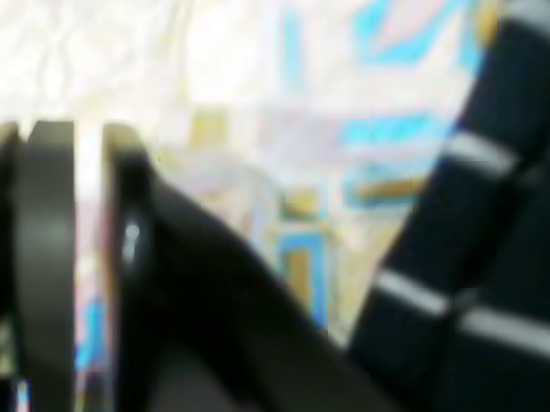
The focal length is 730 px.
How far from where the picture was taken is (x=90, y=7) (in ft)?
0.492

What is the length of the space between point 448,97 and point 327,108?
22mm

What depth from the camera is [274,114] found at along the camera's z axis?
14.8 cm

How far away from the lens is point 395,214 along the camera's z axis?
14.6cm

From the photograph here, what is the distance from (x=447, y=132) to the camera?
0.492 feet

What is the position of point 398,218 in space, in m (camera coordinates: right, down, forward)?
(0.021, 0.002, 0.146)

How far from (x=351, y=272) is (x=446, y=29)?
2.01 inches

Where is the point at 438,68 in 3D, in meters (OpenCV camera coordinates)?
(0.029, -0.026, 0.152)

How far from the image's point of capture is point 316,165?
14.6cm

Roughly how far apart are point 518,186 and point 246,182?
5.0cm

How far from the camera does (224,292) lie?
0.269 ft

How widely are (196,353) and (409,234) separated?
0.071 metres

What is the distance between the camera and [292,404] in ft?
0.225

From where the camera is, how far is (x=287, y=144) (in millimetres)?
147

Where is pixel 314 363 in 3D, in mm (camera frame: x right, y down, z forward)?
(3, 16, 75)

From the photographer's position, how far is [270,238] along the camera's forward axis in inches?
5.66
